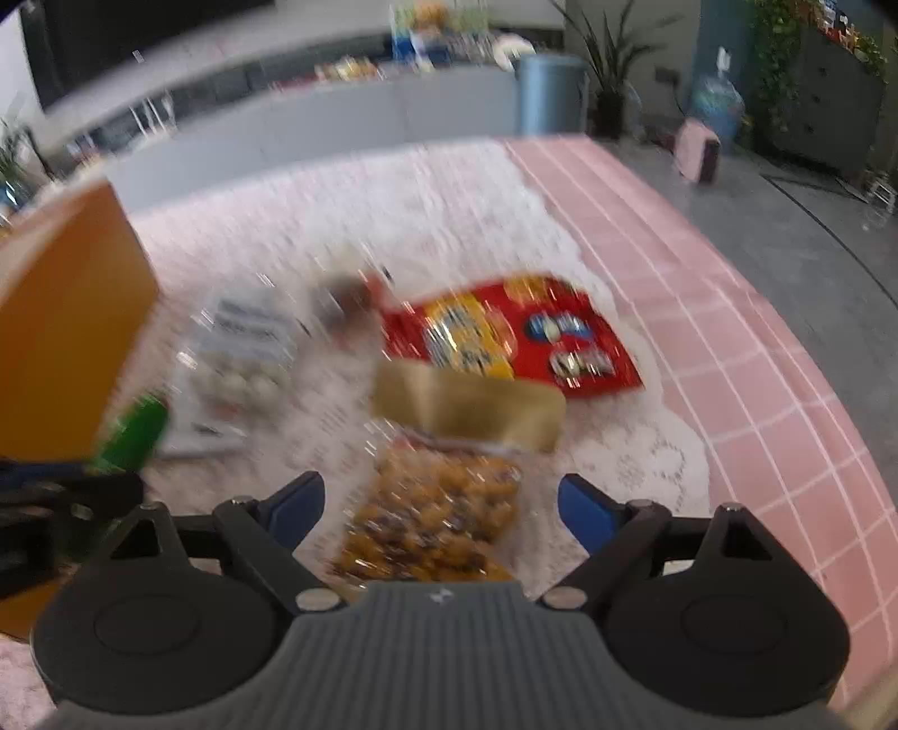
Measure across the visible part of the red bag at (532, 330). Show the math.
Physical span ≈ 11.5 cm
Endpoints: (418, 305), (626, 351)
Span in the image = √((626 − 418)² + (351 − 305)²) = 213 px
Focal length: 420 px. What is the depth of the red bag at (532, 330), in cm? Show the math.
Distance = focal length × physical span ÷ span in the image = 420 × 11.5 ÷ 213 = 22.7 cm
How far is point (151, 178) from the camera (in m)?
1.283
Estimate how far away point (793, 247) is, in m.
1.046
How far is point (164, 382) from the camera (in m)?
0.237
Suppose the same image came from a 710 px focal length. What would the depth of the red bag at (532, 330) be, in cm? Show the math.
Distance = focal length × physical span ÷ span in the image = 710 × 11.5 ÷ 213 = 38.3 cm
